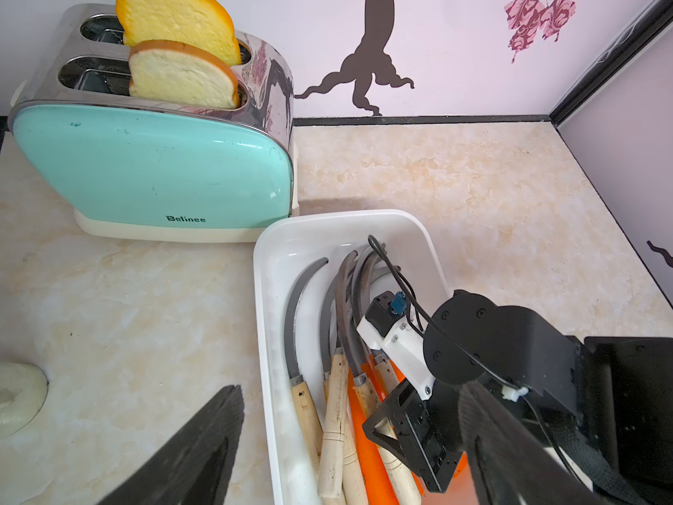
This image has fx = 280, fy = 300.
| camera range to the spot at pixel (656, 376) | 147 mm |
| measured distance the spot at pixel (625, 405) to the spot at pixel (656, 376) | 22 mm |
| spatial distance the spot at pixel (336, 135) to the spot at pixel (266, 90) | 237 mm |
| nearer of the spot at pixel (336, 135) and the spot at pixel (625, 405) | The spot at pixel (625, 405) |
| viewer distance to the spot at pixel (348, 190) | 497 mm |
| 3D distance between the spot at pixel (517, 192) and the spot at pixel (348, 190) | 379 mm |
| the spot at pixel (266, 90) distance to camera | 321 mm |
